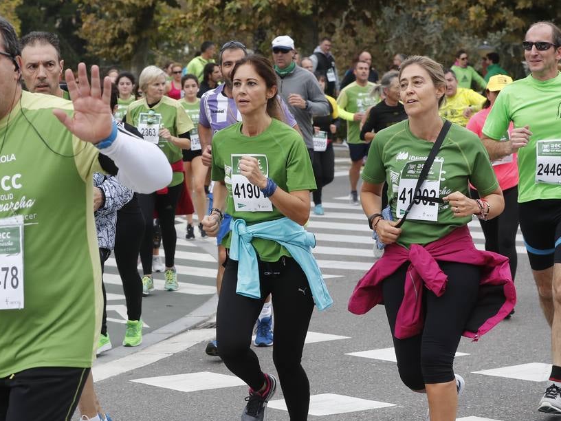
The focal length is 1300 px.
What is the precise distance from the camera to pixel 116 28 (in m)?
40.6

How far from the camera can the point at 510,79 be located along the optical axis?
34.4 feet

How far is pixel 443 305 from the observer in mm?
5675

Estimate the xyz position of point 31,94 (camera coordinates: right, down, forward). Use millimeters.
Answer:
(-805, -374, 4175)

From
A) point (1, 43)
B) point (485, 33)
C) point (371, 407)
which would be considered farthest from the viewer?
point (485, 33)

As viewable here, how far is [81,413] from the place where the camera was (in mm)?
5950

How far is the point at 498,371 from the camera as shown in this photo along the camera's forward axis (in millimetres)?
8363

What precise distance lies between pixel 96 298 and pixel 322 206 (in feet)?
50.6

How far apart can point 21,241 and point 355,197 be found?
16.0m

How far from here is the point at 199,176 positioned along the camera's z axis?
14392mm

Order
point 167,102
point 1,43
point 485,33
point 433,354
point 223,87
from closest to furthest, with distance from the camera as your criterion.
point 1,43
point 433,354
point 223,87
point 167,102
point 485,33

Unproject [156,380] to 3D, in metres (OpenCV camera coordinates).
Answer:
(-0.77, 1.06, 8.09)

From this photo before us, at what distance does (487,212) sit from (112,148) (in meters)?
2.53

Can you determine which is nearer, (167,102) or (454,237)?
(454,237)

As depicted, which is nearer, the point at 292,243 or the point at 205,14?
the point at 292,243

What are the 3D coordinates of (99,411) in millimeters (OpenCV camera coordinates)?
(-843, 937, 6031)

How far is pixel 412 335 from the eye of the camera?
578 cm

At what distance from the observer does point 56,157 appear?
13.0 feet

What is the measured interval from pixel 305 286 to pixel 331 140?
11357 millimetres

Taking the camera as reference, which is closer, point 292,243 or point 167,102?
point 292,243

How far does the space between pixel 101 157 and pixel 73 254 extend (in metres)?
0.33

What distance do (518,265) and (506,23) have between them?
1449 centimetres

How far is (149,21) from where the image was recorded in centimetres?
4101
